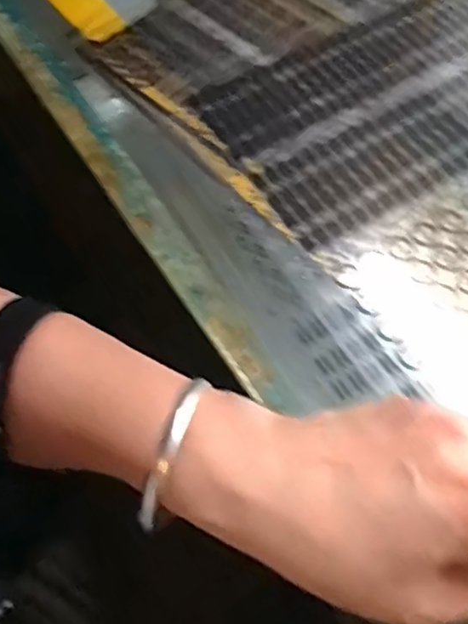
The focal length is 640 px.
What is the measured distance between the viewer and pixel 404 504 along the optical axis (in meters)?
0.22

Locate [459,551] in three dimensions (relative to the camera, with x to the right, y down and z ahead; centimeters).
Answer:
(6.9, 7.2, 21.8)

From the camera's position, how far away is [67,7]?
44.9 centimetres

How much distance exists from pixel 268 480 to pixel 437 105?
26.8cm

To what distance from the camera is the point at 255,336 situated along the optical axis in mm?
329

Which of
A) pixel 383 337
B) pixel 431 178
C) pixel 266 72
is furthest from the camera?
pixel 266 72

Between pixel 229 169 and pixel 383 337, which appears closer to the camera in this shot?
pixel 383 337

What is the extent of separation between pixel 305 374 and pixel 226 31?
25.1 centimetres

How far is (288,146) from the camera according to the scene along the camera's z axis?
0.38 m

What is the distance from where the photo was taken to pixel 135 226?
0.36m

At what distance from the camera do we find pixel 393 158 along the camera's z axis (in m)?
0.37

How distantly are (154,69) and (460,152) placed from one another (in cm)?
19.8

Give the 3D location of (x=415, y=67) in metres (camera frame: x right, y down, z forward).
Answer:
(0.117, -0.161, 0.410)

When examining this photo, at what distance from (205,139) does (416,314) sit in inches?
6.18

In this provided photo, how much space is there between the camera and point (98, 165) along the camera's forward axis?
37.6 centimetres

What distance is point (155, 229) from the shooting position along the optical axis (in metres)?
0.36

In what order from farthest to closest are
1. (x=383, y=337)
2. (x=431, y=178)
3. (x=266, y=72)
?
(x=266, y=72) → (x=431, y=178) → (x=383, y=337)

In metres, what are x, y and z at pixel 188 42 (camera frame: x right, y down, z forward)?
(-0.032, -0.187, 0.418)

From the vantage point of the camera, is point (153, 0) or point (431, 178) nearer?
point (431, 178)

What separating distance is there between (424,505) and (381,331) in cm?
11.8

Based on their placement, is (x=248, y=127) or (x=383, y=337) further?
(x=248, y=127)

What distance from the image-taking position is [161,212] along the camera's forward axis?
36.3cm

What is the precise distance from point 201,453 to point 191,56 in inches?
11.10
